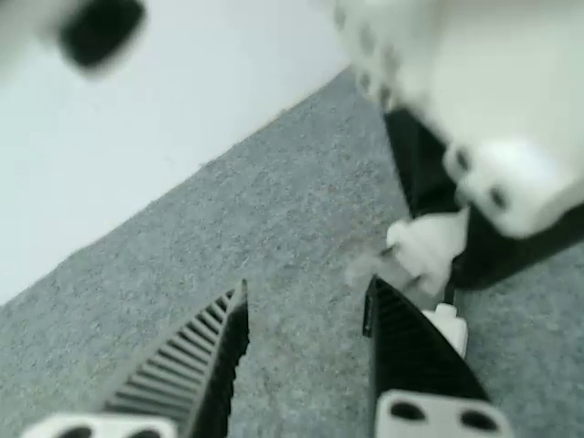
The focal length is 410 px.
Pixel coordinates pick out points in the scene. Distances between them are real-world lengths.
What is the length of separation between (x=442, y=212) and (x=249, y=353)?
21.2cm

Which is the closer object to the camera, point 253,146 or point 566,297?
point 566,297

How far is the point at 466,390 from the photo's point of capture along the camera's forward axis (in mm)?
80

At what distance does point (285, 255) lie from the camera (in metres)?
0.360

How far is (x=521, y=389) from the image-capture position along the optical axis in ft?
0.739

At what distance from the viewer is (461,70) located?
6.4cm

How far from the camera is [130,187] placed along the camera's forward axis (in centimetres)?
48.4

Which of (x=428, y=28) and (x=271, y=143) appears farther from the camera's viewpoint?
(x=271, y=143)

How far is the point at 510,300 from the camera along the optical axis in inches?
10.23

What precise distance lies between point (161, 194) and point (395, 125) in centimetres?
42.4

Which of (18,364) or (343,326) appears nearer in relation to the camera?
(343,326)

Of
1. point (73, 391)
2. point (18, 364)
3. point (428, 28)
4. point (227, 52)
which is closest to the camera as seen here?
point (428, 28)

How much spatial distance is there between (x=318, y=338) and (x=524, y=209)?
242 millimetres

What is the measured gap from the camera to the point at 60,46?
0.392m

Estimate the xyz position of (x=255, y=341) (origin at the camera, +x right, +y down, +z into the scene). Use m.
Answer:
(-0.026, 0.092, 0.310)

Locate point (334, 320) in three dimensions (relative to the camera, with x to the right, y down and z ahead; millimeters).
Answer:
(32, 73, 297)

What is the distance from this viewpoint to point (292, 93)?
20.90 inches

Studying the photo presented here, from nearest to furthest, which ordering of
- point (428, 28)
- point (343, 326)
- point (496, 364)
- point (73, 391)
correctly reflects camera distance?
1. point (428, 28)
2. point (496, 364)
3. point (343, 326)
4. point (73, 391)

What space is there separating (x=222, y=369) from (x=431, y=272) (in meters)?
0.069

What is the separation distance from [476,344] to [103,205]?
411 millimetres

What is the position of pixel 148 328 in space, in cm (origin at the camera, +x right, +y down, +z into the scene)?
(-12.4, 9.5, 36.3)

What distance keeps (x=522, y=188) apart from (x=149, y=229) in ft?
1.465

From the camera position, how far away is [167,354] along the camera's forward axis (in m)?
0.091
